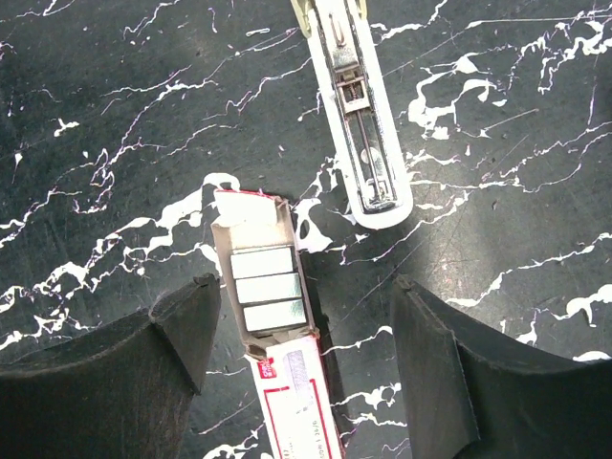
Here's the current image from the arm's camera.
- How much more depth does the surface at (519, 98) have than the surface at (450, 408)?
- Just about 11.3 centimeters.
- Where along the depth axis is the silvery staples at (267, 287), counting from the camera? It may not be in the frame, in which case answer "absent".
- The silvery staples at (267, 287) sit about 21.3 centimeters away.
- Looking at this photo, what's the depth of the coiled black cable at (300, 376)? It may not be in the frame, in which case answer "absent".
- absent
